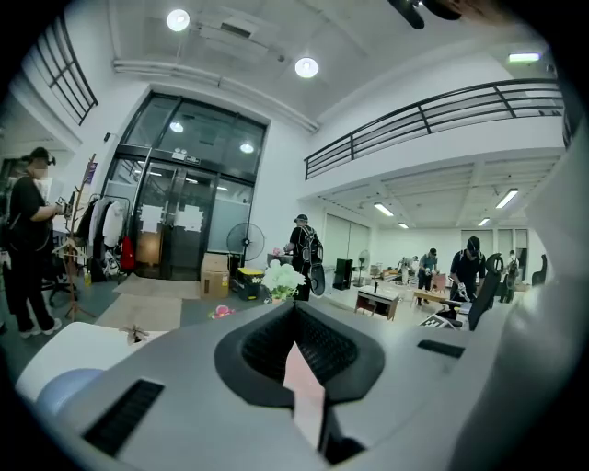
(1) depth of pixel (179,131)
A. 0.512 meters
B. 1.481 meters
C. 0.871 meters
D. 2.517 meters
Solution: D
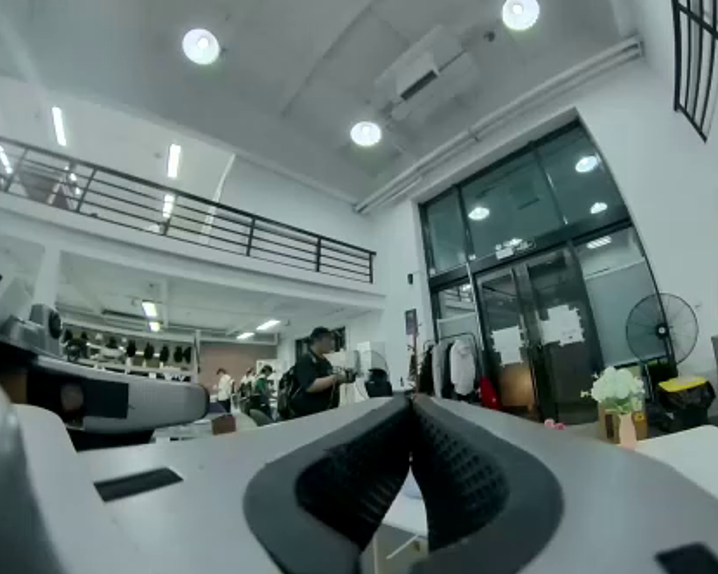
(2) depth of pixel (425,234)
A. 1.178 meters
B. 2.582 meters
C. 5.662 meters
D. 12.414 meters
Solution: C
